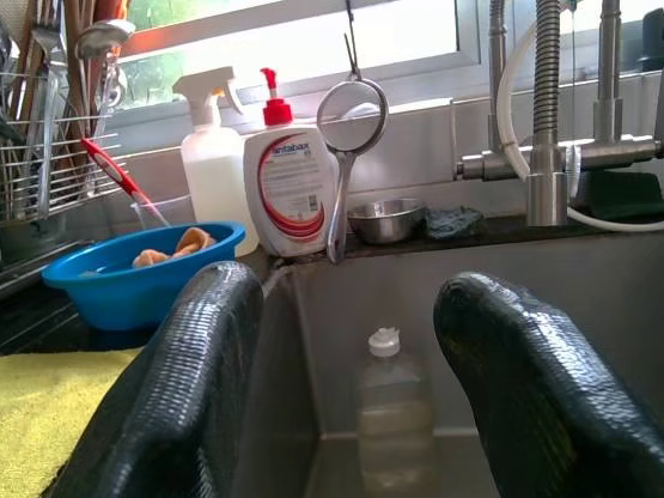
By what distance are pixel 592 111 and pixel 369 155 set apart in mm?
220

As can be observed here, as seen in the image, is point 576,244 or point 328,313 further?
point 328,313

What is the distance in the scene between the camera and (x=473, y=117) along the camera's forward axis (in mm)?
498

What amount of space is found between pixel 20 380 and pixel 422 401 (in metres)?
0.342

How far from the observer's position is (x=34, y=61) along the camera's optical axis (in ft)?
1.436

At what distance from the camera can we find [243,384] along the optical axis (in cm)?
8.8

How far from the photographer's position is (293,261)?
19.97 inches

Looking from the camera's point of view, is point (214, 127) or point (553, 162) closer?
point (553, 162)

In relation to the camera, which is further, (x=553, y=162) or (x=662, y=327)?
(x=662, y=327)

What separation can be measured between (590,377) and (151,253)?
14.65 inches

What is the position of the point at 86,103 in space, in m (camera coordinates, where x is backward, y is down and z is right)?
(-0.485, -0.149, -0.251)

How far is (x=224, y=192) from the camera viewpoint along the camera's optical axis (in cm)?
51.2

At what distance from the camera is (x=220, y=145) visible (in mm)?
504

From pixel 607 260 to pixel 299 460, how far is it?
353 mm

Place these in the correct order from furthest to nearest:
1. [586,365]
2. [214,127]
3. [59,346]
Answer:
[214,127] → [59,346] → [586,365]

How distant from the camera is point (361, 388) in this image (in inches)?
17.97

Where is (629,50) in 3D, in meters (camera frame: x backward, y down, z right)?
(-0.519, -0.211, 0.317)

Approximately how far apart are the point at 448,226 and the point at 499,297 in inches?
15.80

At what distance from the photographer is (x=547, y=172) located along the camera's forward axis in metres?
0.292

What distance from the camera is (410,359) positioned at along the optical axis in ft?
1.538

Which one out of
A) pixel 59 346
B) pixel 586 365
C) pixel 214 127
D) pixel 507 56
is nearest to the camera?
pixel 586 365

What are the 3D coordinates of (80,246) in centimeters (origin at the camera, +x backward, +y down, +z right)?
(-56.0, -0.4, -29.7)

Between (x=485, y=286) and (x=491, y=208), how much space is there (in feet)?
1.456
